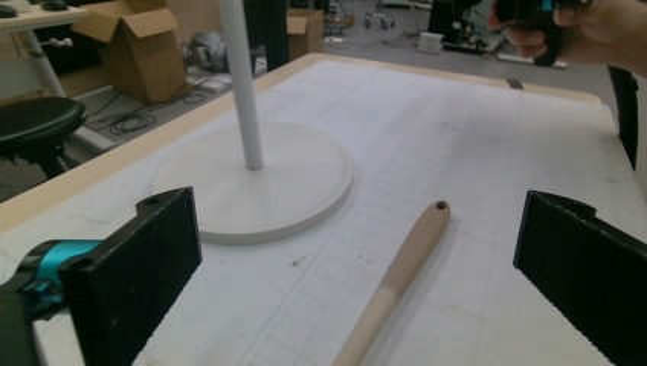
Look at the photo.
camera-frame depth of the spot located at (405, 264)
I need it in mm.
244 millimetres
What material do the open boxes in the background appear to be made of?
The boxes appear to be made of cardboard.
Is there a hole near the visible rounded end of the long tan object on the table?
Yes, there is a hole near its rounded end.
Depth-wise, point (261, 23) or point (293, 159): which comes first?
Point (293, 159)
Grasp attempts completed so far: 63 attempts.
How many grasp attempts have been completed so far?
63 attempts
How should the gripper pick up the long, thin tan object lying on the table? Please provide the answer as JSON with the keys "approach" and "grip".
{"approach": "Align the jaws so that they close across the narrow width of the object.", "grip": "Close gently and firmly on the shaft, then lift slowly to limit tilting."}
